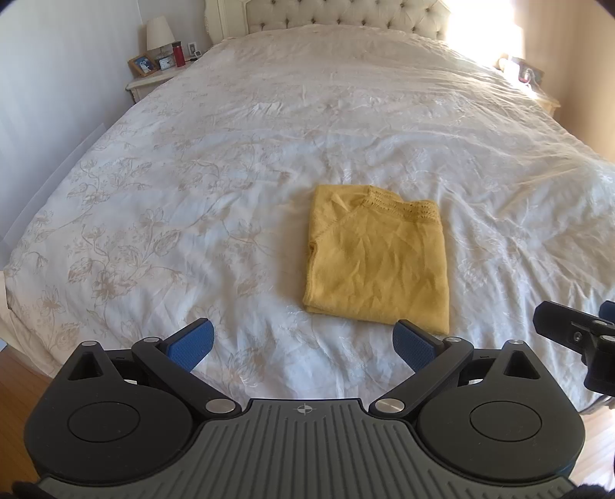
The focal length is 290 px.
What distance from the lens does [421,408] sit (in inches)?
2.45

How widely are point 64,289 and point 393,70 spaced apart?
4.279ft

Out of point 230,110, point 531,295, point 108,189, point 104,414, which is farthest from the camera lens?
point 230,110

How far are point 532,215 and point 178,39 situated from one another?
2136mm

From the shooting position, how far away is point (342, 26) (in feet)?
3.945

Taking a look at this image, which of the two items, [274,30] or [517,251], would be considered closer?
[517,251]

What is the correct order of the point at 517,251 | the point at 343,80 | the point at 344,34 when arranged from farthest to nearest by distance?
1. the point at 344,34
2. the point at 343,80
3. the point at 517,251

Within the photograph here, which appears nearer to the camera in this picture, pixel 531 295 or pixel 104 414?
pixel 104 414

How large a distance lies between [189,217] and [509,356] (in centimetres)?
49.9

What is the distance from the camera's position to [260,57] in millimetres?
1085

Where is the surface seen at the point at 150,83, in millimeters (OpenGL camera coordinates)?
(-947, 1074, -1306)

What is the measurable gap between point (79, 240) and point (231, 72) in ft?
3.016

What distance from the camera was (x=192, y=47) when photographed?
143.5cm

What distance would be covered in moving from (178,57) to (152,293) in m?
1.688

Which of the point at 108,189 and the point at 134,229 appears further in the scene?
the point at 108,189

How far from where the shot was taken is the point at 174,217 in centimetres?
47.8

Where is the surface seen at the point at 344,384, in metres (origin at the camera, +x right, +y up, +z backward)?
(0.047, -0.152, -0.320)

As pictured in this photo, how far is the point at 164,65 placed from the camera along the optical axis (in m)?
1.340

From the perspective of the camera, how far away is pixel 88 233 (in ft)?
1.434

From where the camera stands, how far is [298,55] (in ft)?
3.589

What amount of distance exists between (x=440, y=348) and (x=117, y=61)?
2056mm

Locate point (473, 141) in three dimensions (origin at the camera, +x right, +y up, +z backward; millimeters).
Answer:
(449, 313, -615)

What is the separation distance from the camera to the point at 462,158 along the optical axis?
569mm
